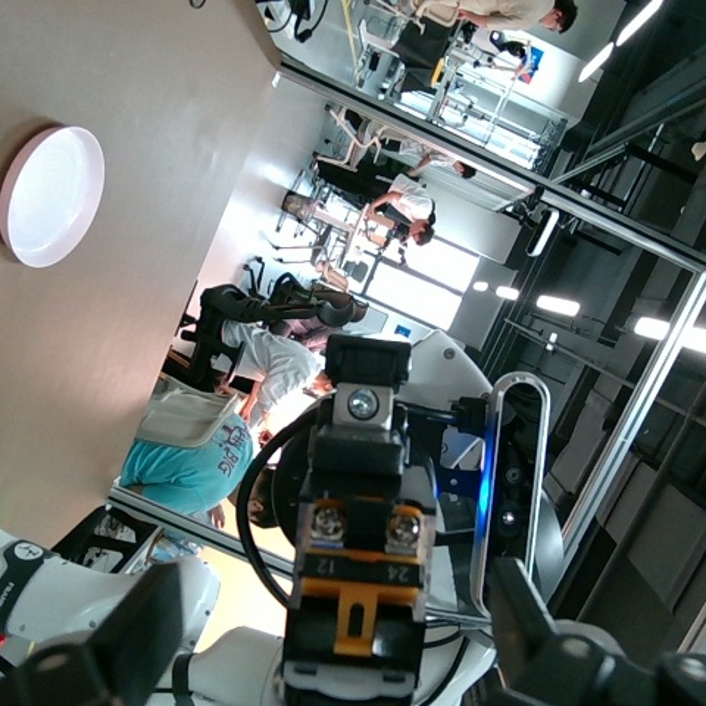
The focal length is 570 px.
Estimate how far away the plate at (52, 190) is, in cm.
67.7
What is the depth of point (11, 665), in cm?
80.5
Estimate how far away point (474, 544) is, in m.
0.277
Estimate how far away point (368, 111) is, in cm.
135.9
